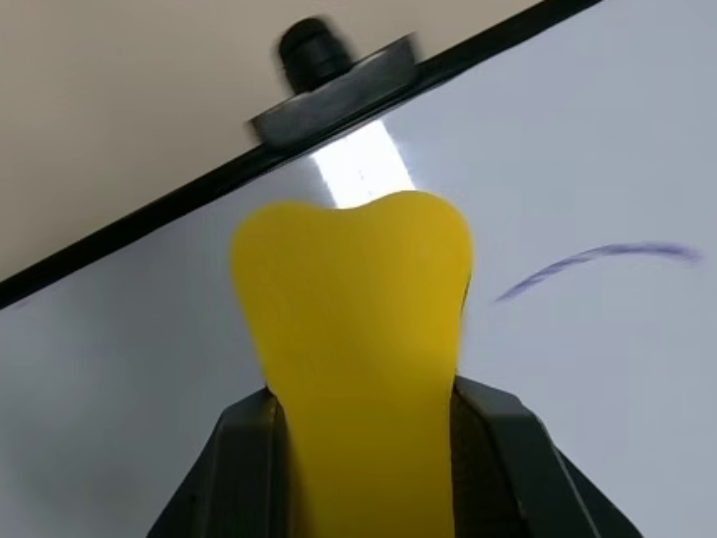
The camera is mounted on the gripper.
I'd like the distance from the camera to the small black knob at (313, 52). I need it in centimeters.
That's 11 centimeters.
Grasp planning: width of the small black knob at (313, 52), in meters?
Approximately 0.01 meters.
